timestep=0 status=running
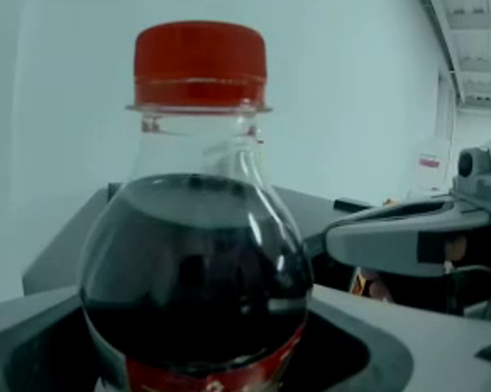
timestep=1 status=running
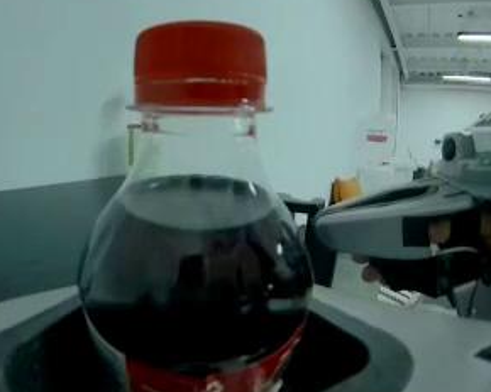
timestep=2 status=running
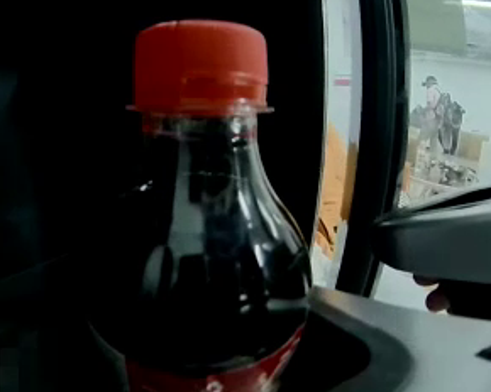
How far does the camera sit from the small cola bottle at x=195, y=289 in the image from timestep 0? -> 81 millimeters
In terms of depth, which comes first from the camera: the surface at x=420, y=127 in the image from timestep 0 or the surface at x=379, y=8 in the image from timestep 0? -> the surface at x=379, y=8 in the image from timestep 0
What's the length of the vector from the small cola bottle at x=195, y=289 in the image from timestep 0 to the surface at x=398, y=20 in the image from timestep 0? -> 2138 millimeters
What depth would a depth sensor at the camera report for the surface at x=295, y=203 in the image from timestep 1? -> 322 millimeters
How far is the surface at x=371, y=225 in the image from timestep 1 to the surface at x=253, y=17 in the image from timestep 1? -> 826 millimeters
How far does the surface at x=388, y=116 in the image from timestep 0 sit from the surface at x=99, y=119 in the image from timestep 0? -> 1590 millimeters
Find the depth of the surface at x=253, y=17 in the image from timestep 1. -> 731 millimeters
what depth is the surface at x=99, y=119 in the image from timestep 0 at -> 392 millimeters
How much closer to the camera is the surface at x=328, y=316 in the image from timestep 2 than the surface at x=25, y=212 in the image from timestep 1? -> 126 millimeters
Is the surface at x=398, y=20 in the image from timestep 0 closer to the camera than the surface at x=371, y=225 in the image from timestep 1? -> nope
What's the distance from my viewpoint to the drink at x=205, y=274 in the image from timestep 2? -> 82 millimeters
